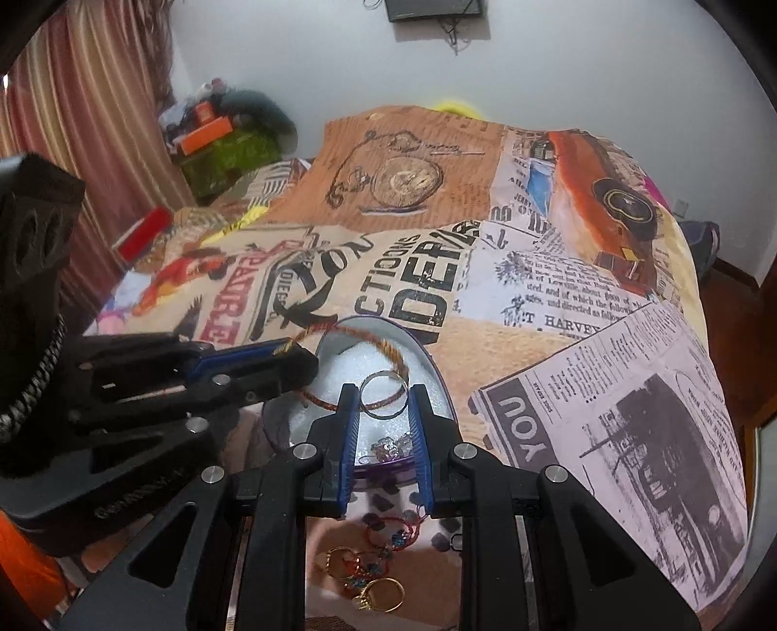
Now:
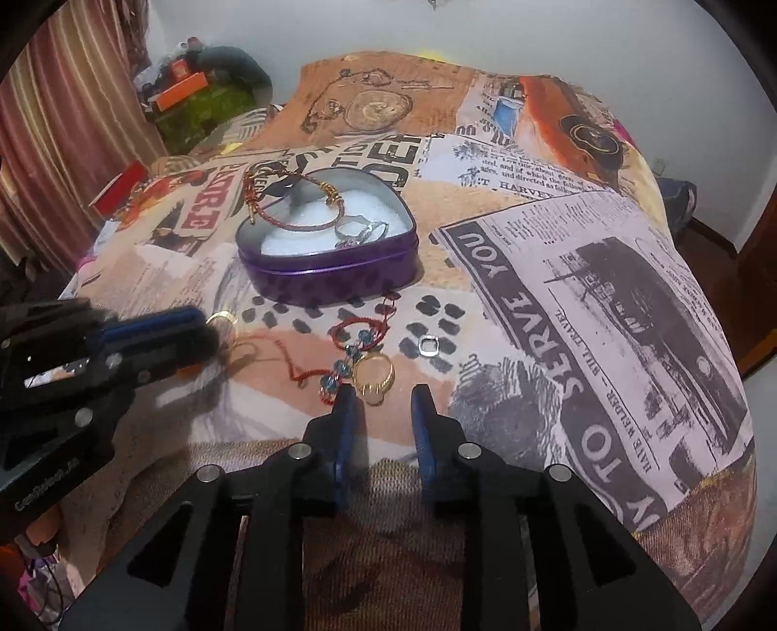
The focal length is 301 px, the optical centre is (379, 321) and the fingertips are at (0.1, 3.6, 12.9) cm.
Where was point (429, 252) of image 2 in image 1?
[468, 426]
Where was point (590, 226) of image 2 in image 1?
[633, 365]
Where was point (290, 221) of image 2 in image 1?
[318, 388]
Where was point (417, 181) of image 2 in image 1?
[456, 319]
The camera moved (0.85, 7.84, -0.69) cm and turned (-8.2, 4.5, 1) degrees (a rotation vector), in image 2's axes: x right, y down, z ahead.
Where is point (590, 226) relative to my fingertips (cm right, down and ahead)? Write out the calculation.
Same point in image 1: (633, 365)
Lens distortion: too large to triangulate
Estimated depth ≈ 18.1 cm
Right of the camera ≈ 16.3 cm
Down from the camera ≈ -7.3 cm
From the fingertips = (right, down, depth) − fingertips = (16.3, -7.3, 18.1) − (0.1, 3.6, 12.9) = (16.2, -10.9, 5.2) cm
Would closing now pinch that exact spot? no
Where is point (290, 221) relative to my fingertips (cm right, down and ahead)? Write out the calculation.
Same point in image 1: (318, 388)
Lens distortion: too large to triangulate
Estimated depth ≈ 17.7 cm
Right of the camera ≈ -5.6 cm
Down from the camera ≈ -6.3 cm
From the fingertips = (right, down, depth) − fingertips = (-5.6, -6.3, 17.7) − (0.1, 3.6, 12.9) = (-5.7, -9.9, 4.8) cm
Would closing now pinch that exact spot? no
